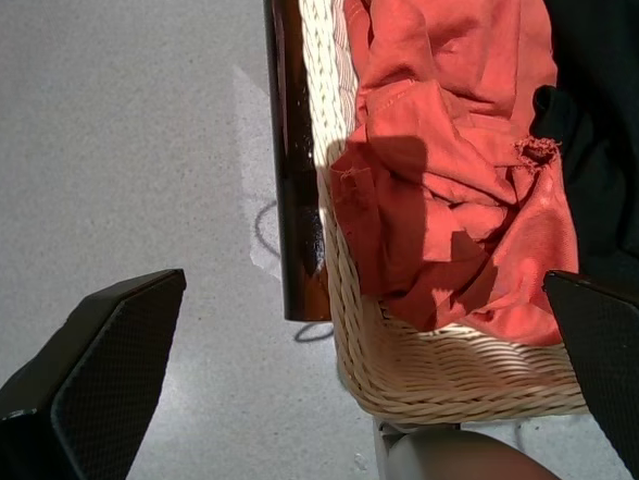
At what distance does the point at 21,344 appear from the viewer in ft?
2.071

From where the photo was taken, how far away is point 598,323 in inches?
3.34

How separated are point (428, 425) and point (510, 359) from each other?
65 mm

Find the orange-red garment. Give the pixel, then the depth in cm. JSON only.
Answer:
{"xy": [450, 163], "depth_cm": 22.1}

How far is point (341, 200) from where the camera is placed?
218mm

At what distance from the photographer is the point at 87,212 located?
2.030 ft

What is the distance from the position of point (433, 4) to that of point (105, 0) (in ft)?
1.907

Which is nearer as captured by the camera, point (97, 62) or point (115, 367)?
point (115, 367)

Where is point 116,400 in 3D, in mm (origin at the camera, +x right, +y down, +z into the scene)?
(-38, 30, 78)

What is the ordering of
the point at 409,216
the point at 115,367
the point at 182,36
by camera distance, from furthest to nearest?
the point at 182,36
the point at 409,216
the point at 115,367

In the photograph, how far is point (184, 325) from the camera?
0.635 metres

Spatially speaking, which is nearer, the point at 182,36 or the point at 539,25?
the point at 539,25

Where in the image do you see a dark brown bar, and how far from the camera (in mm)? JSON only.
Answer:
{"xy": [292, 142], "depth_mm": 267}

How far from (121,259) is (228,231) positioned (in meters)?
0.166

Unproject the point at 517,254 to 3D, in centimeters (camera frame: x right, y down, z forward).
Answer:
(10.5, 0.8, 22.6)

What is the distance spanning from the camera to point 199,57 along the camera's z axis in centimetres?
59.5

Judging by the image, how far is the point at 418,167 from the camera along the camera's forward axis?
0.223 m

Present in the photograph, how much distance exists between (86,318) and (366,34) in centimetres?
21.8

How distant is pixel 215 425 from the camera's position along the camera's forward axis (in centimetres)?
64.4
